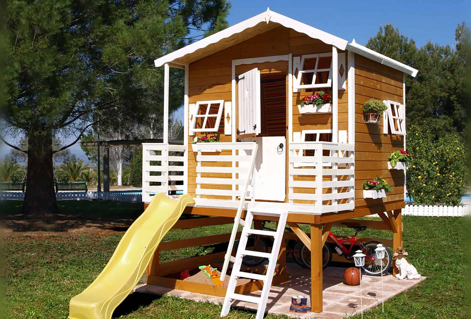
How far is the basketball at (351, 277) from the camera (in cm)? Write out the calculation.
Opposite edges: (352, 267), (352, 286)
Actual size: about 33.8 cm
Apparent size = 286 - 267 = 19 px
Focal length: about 510 px
Depth = focal length * actual size / apparent size = 510 * 33.8 / 19 = 907.3 cm
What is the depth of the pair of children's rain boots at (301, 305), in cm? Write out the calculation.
Opposite edges: (289, 308), (311, 308)
Actual size: about 31.2 cm
Apparent size = 311 - 289 = 22 px
Depth = focal length * actual size / apparent size = 510 * 31.2 / 22 = 723.3 cm
